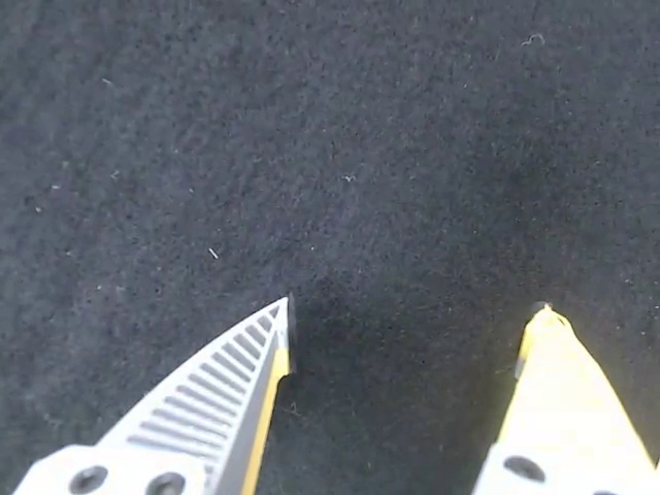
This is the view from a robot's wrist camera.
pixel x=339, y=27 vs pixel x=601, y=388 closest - pixel x=601, y=388
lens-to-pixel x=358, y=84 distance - 14.2 cm
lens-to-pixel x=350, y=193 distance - 14.2 cm
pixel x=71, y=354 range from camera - 12.7 cm
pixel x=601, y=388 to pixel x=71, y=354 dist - 12.8 cm
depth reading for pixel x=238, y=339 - 11.0 cm
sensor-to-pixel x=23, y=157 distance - 12.6 cm
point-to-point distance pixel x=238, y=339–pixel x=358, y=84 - 8.4 cm
